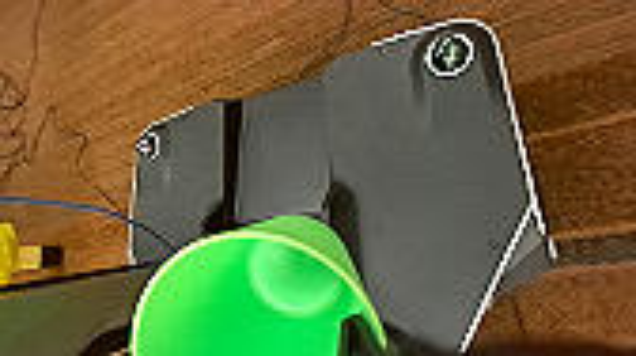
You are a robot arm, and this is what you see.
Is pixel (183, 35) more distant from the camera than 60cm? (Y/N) Y
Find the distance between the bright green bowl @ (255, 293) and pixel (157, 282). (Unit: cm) 6
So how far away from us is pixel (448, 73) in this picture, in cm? 42
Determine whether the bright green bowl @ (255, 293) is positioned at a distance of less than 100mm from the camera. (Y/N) N
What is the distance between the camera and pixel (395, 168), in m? 0.43
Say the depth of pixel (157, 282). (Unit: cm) 12
